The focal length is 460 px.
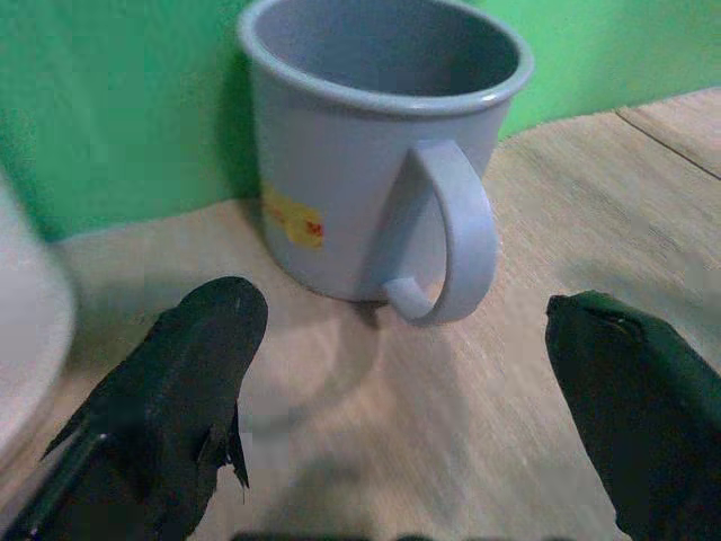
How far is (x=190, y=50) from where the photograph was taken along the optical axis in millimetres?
157

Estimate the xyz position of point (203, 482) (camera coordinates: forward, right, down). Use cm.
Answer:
(7.3, -2.6, 3.4)

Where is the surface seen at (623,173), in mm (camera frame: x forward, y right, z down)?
(264, 150, -56)

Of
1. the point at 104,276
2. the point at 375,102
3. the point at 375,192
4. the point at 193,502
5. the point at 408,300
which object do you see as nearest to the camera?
the point at 193,502

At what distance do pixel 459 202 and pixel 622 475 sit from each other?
69mm

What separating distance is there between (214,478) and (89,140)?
138 millimetres

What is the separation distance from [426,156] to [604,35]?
21.1cm

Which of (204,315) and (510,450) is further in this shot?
(510,450)

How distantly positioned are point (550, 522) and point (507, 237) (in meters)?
0.12

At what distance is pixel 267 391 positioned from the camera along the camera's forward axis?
15.9cm

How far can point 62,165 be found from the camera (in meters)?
0.16

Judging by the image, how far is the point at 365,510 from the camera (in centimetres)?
13.6

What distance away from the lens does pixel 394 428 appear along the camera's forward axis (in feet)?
0.50

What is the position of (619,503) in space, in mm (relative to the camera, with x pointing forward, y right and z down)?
(76, 42, 39)

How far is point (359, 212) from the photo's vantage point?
0.14m

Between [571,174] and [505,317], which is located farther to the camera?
[571,174]

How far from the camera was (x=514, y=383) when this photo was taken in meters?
0.17

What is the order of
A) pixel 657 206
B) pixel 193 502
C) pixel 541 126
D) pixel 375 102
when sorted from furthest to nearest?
pixel 541 126 → pixel 657 206 → pixel 375 102 → pixel 193 502

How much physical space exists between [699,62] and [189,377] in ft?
1.37

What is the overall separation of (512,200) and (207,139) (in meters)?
0.15

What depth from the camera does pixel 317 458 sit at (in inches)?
5.71

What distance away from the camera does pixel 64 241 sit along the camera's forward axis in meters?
0.18

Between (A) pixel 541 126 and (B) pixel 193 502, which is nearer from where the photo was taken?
(B) pixel 193 502
